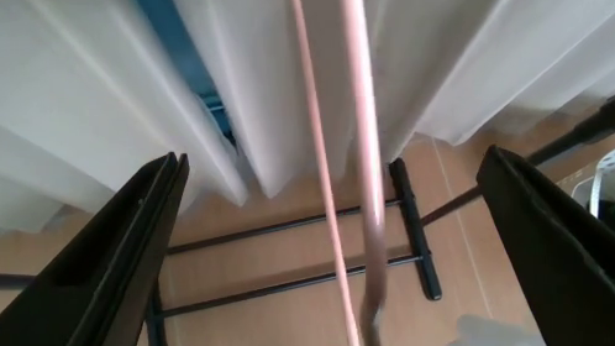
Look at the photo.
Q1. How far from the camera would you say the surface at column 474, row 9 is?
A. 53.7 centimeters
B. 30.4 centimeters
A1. A

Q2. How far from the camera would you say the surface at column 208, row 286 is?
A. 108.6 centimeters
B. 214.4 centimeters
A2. A

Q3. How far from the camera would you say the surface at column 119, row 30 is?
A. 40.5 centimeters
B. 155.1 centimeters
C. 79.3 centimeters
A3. A

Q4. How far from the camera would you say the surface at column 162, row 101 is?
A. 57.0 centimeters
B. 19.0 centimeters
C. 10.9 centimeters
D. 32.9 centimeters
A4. A

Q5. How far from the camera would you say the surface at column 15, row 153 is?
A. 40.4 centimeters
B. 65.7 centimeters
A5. B

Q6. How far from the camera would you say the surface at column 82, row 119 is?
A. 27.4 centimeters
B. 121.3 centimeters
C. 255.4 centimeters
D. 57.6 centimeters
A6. D

